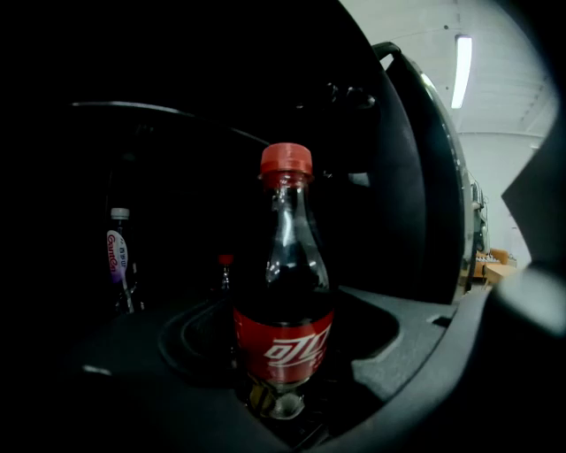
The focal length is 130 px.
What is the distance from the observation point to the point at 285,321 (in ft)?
0.25

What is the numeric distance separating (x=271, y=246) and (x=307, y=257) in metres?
0.03

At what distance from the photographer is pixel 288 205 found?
97mm

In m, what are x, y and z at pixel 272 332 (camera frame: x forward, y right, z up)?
(0.075, -0.007, -0.073)

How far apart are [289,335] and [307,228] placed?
76mm

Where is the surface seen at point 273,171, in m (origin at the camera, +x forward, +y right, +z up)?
(0.098, -0.007, 0.041)

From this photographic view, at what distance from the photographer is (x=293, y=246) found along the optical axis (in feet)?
0.29

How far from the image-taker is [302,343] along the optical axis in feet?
0.25

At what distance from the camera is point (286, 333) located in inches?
2.91

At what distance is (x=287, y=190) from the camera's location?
0.10 meters

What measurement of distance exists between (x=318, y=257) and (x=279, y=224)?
0.04 m

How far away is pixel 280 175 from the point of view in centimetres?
9.9

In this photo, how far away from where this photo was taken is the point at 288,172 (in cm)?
9.9

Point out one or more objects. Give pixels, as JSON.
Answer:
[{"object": "purple-labelled bottle", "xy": [118, 257]}, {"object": "small red-capped bottle", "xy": [225, 264]}]
